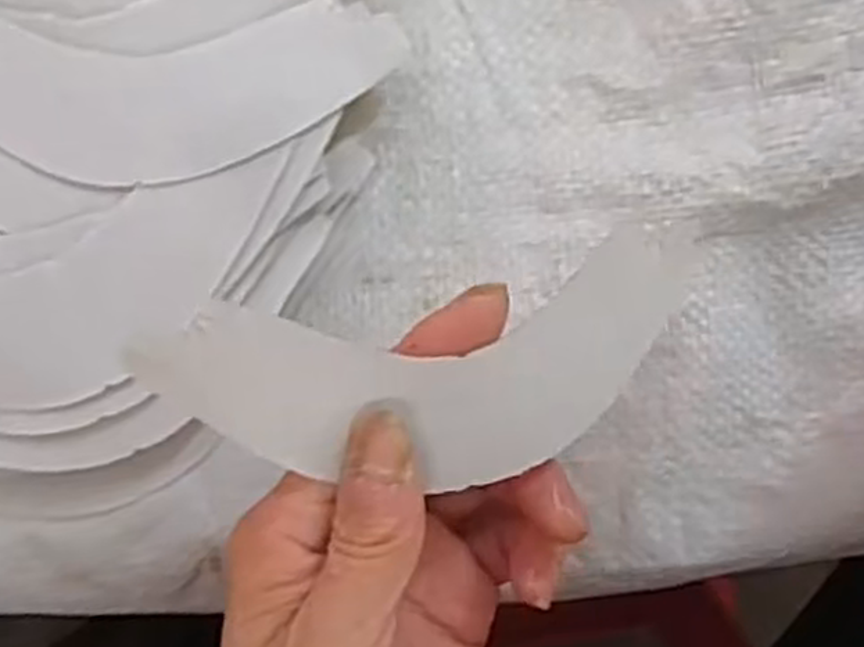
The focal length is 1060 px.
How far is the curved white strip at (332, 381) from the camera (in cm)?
23.3
